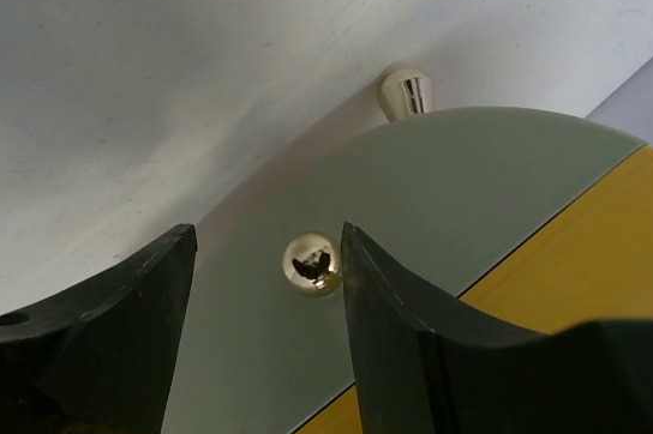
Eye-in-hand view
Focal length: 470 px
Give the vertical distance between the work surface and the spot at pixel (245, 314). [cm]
The spot at pixel (245, 314) is 5.5 centimeters above the work surface.
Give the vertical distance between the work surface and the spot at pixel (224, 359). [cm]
The spot at pixel (224, 359) is 6.3 centimeters above the work surface.
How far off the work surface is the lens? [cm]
The camera is 12.4 centimeters above the work surface.
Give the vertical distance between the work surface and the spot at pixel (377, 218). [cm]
Relative to the work surface, the height of the spot at pixel (377, 218) is 5.9 centimeters.
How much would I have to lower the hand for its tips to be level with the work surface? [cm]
The fingertips are 5.0 centimeters off the work surface.
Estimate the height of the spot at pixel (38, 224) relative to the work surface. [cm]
Measured up from the work surface, the spot at pixel (38, 224) is at 0.0 centimeters.
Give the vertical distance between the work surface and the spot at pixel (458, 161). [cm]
Relative to the work surface, the height of the spot at pixel (458, 161) is 6.1 centimeters.
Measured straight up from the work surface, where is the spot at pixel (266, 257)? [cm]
Relative to the work surface, the height of the spot at pixel (266, 257) is 4.2 centimeters.
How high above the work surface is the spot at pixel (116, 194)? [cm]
Relative to the work surface, the height of the spot at pixel (116, 194) is 0.0 centimeters.
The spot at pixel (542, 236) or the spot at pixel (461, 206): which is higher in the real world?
The one that's higher is the spot at pixel (542, 236).
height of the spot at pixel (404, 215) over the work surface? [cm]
The spot at pixel (404, 215) is 6.4 centimeters above the work surface.
